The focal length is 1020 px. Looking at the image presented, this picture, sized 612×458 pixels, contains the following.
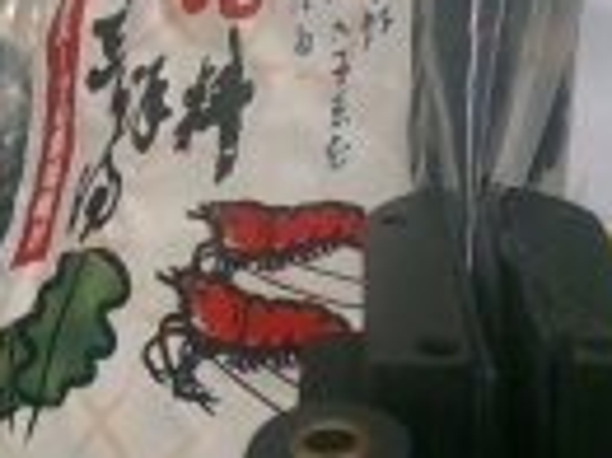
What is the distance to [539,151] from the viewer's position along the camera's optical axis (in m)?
0.129

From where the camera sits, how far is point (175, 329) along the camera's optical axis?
137mm

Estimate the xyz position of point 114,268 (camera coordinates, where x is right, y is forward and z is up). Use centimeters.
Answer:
(-2.7, 14.8, -0.6)

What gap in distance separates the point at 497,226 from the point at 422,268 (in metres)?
0.018

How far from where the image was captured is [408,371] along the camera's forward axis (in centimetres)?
8.1

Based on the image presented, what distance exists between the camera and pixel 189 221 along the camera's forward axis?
14.6 cm

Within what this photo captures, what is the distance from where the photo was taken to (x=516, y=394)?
0.090m

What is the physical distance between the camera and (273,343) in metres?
0.126

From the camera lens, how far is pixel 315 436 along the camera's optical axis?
0.246ft

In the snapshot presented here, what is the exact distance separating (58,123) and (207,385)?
0.063 m

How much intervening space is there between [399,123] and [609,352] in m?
0.063

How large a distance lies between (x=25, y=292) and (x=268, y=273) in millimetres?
45

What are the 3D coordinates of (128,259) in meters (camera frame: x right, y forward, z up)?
(-0.025, 0.148, -0.004)

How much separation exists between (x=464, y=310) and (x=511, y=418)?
0.010 meters

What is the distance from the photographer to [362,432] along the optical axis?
0.074 metres

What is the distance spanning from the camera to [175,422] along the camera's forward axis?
0.128 metres

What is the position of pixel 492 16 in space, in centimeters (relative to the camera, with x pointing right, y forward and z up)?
(2.6, 13.7, 2.9)
